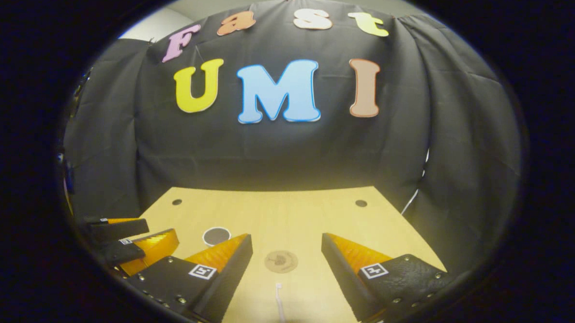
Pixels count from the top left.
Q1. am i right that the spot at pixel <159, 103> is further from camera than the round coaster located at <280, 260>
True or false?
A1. true

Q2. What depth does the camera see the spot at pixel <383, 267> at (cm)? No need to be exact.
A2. 6 cm

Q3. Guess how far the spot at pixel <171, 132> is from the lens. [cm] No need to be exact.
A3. 69 cm

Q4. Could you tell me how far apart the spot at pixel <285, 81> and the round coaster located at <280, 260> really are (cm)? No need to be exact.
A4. 70 cm

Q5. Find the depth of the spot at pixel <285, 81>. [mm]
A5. 566 mm

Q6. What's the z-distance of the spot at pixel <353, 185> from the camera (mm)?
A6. 763 mm

